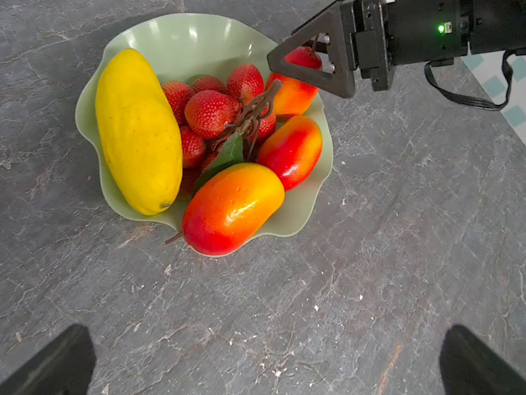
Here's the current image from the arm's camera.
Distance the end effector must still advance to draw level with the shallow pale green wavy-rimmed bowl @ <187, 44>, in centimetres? around 30.6 centimetres
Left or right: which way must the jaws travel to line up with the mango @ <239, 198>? left
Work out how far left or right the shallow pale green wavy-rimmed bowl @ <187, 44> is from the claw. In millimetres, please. 76 millimetres left
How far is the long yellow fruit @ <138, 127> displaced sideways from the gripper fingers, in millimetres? 86 millimetres left
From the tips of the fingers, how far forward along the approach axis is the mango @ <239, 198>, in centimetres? around 14.7 centimetres
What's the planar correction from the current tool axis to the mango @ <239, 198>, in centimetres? 1.6 centimetres left; 5.4 centimetres down
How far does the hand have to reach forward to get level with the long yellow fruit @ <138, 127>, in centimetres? around 16.5 centimetres
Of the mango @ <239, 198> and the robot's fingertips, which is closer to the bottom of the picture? the robot's fingertips
